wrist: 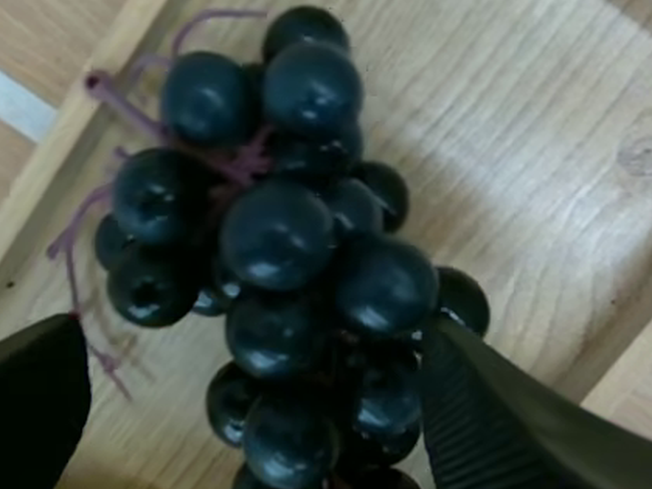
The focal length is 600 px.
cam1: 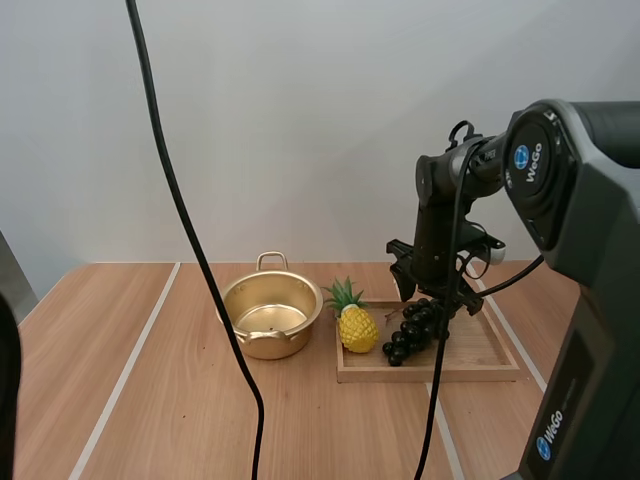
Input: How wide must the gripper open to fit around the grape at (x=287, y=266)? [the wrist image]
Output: 2.1 cm
